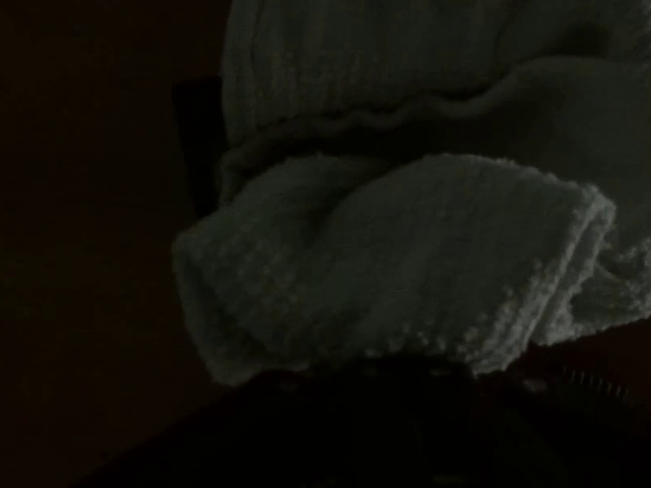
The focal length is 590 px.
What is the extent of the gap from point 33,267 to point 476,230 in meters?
0.258

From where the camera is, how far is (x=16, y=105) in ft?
0.951

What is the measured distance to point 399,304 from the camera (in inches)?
5.29

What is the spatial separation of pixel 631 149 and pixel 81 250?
0.255m

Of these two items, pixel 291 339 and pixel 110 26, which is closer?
pixel 291 339

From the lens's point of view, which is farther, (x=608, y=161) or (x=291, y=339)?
(x=608, y=161)

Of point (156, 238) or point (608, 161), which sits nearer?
point (608, 161)

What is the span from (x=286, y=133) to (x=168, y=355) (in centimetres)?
19.1

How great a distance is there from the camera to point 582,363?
12.87 inches

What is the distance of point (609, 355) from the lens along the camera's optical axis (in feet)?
1.071

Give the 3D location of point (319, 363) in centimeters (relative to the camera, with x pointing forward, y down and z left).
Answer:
(14.2, 2.9, 0.2)

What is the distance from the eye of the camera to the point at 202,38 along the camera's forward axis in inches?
11.27

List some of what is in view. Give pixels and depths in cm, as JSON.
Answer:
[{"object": "folded cloth", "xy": [396, 270], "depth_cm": 13.8}]

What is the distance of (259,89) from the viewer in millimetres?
168

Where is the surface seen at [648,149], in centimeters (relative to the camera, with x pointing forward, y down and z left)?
(16.4, -2.4, -8.4)

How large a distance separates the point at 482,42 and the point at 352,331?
0.284 ft

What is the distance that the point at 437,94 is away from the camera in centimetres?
17.1

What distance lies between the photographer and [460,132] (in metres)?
0.175
